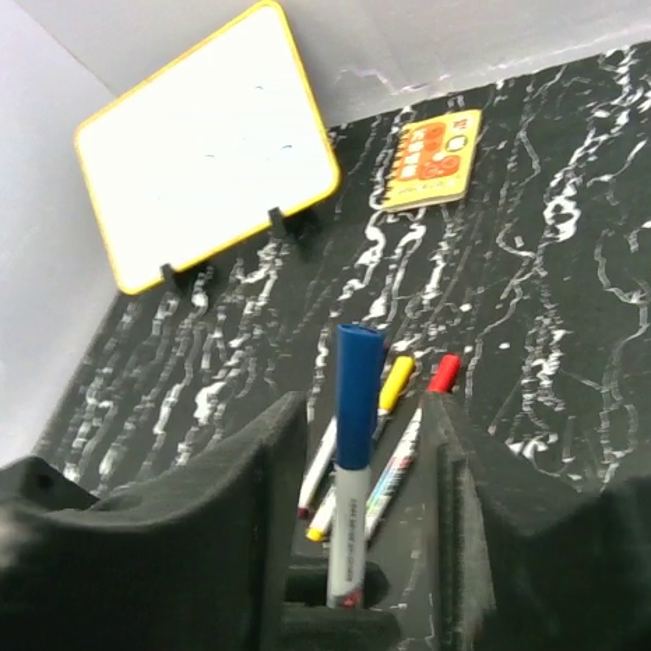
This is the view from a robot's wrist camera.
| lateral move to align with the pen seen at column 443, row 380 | right 4.4cm |
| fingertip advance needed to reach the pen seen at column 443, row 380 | 13.5cm |
